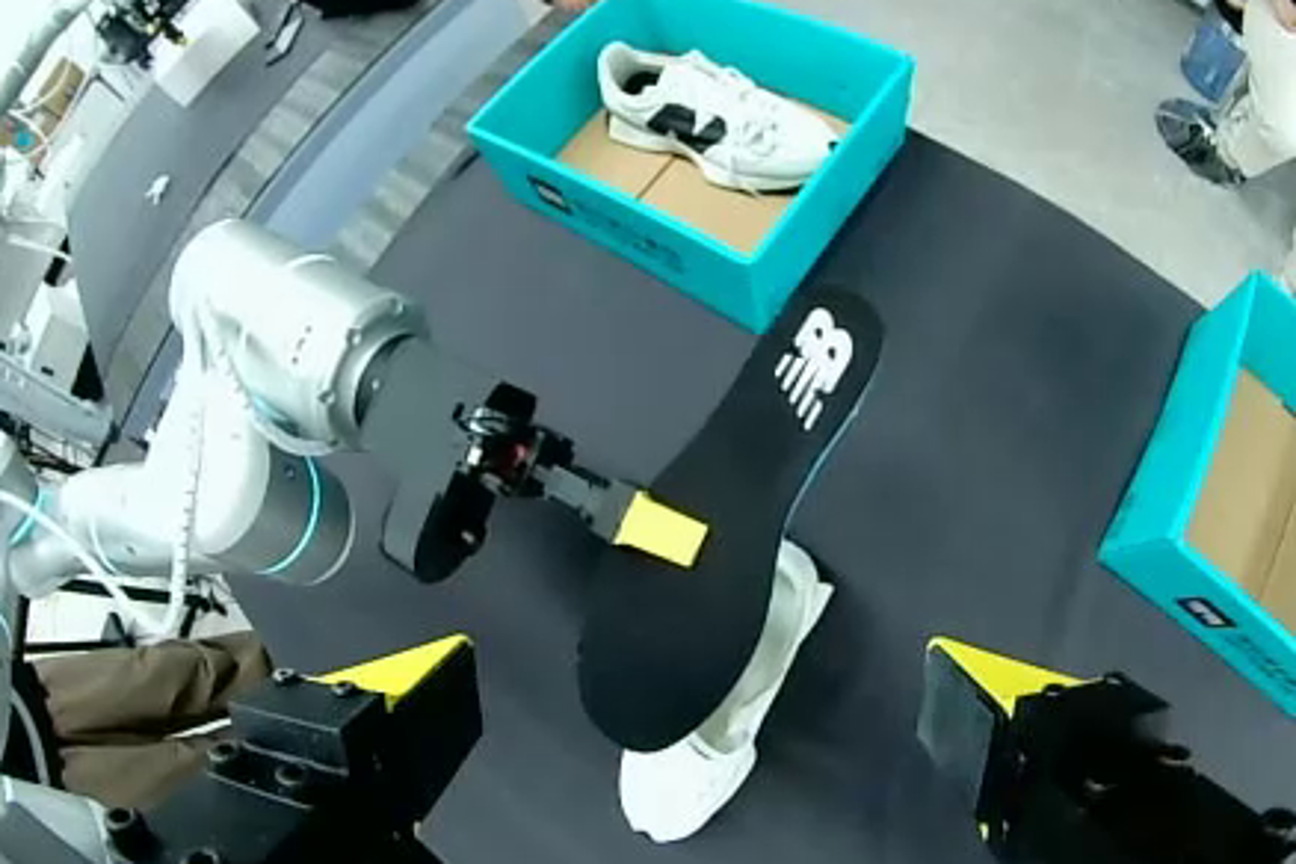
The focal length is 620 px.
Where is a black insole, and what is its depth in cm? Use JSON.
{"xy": [667, 640], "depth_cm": 28.8}
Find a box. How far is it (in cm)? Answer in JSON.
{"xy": [812, 63], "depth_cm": 60.1}
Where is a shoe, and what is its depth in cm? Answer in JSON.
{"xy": [687, 108], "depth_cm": 60.0}
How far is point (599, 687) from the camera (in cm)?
28.9
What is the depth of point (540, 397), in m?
0.63
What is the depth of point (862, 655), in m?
0.51
